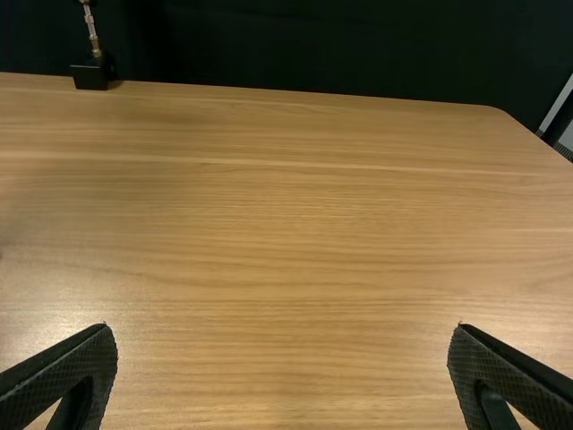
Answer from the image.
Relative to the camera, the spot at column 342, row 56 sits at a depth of 25.8 in.
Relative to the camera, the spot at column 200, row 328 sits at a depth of 9.5 in.
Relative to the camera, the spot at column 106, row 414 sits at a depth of 7.7 in.
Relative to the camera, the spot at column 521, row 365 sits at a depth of 2.7 in.
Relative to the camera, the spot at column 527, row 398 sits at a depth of 2.5 in.
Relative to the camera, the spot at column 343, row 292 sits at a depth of 10.9 in.
